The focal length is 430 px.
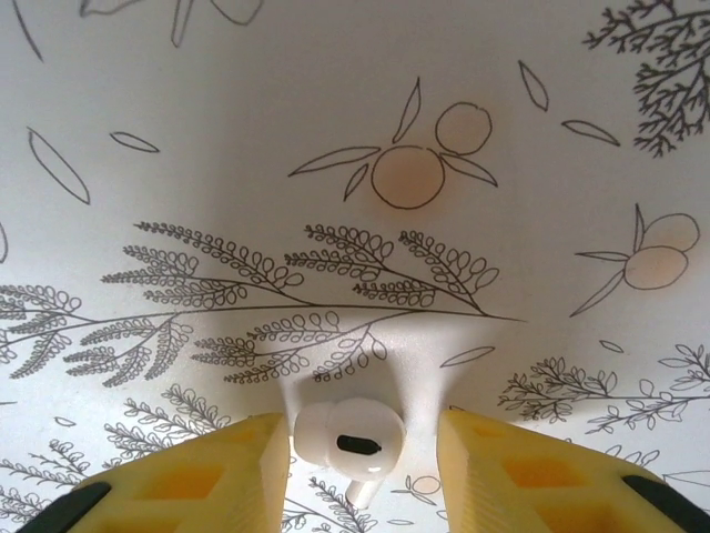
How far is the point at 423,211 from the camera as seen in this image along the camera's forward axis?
0.236ft

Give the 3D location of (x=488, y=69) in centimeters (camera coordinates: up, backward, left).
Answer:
(2.8, -6.2, -1.9)

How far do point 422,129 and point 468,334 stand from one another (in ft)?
0.13

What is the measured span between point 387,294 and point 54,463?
9.0 cm

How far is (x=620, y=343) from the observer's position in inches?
3.33

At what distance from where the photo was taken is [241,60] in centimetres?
6.1

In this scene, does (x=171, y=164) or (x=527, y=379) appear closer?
(x=171, y=164)

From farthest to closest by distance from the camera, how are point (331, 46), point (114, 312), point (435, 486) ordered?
point (435, 486) > point (114, 312) > point (331, 46)

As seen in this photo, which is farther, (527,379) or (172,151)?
(527,379)

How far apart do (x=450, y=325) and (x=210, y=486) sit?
0.165 ft

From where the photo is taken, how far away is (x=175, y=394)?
91 millimetres

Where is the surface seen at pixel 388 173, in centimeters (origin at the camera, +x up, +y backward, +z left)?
(1.5, -6.9, -0.5)

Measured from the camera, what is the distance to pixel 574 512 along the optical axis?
5.9 cm

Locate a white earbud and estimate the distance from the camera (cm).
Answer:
(338, 436), 8.4 cm

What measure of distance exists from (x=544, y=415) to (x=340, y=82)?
0.08 m

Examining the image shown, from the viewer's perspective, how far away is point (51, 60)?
0.06 metres

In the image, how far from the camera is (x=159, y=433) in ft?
0.32

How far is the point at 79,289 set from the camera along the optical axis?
0.08 meters
